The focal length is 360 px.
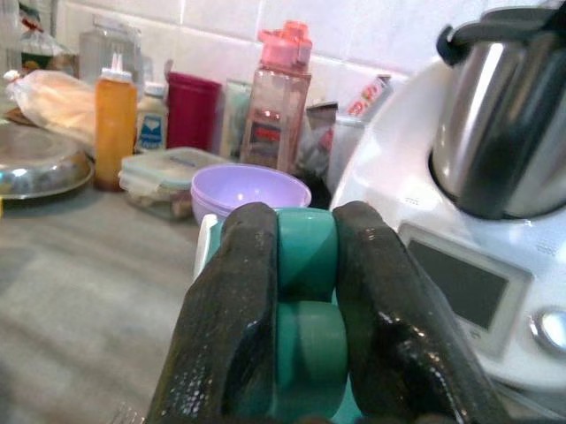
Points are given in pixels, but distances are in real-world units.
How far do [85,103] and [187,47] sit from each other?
305 millimetres

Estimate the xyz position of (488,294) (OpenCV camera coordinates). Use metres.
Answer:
(0.192, 0.080, 0.323)

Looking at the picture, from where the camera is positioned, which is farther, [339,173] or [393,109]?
[339,173]

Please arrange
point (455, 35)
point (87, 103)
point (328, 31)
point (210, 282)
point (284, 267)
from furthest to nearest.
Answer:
1. point (328, 31)
2. point (87, 103)
3. point (455, 35)
4. point (284, 267)
5. point (210, 282)

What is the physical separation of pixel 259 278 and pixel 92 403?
233mm

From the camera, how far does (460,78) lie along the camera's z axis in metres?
0.39

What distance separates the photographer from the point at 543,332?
0.960 ft

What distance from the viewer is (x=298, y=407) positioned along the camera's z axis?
0.243 feet

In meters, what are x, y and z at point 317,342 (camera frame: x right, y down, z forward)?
(0.008, 0.029, 0.075)

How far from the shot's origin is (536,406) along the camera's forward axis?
0.30m

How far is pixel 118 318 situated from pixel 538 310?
363mm

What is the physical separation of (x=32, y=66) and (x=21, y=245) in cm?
56.3

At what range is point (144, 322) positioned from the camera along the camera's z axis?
0.986 ft

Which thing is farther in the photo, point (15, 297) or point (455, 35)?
point (455, 35)

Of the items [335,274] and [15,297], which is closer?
[335,274]

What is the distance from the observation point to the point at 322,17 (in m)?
0.64

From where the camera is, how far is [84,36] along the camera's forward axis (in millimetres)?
783

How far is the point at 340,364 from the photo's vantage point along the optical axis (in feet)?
0.24

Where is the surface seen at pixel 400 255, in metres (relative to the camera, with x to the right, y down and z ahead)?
(0.024, 0.009, 0.070)

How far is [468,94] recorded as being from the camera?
376 mm

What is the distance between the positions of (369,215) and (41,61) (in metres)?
0.90

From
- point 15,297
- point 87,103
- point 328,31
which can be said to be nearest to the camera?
point 15,297

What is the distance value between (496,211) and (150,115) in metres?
0.60
